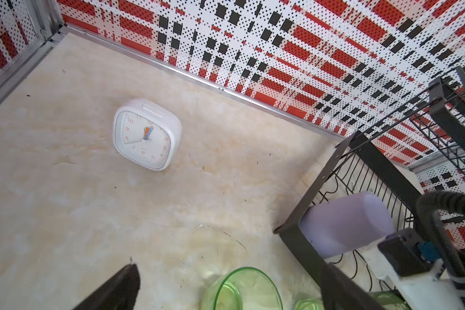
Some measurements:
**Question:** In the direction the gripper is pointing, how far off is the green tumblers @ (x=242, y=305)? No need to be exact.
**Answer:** Roughly 4 inches.

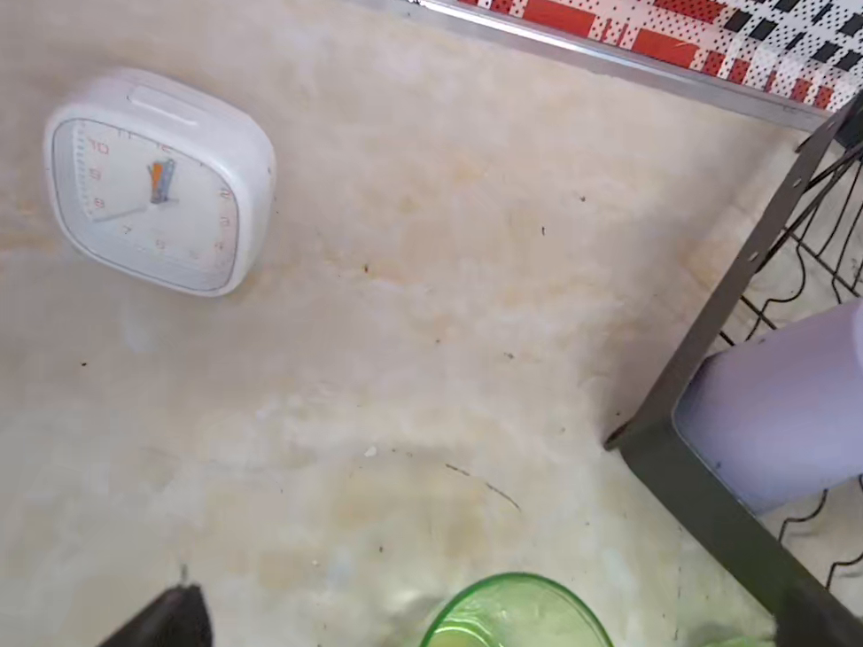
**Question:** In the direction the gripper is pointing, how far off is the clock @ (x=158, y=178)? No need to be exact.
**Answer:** Roughly 8 inches.

